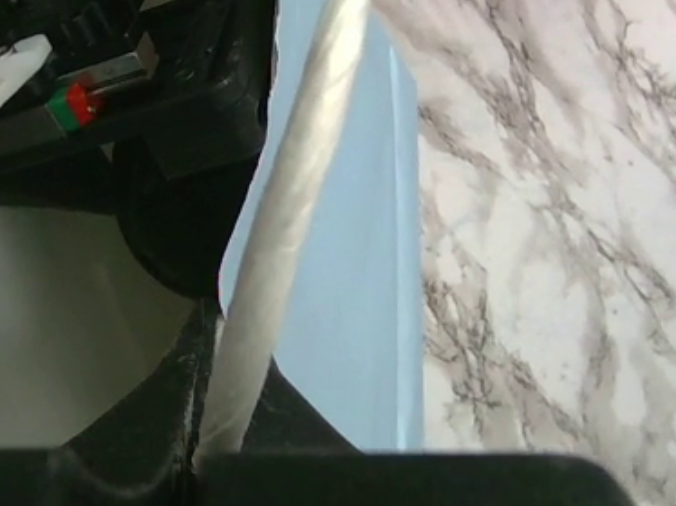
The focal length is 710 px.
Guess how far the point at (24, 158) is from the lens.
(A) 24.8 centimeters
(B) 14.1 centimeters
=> B
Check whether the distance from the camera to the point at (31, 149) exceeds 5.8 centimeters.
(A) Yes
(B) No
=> A
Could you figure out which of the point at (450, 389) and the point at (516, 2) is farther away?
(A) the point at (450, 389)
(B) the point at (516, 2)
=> B
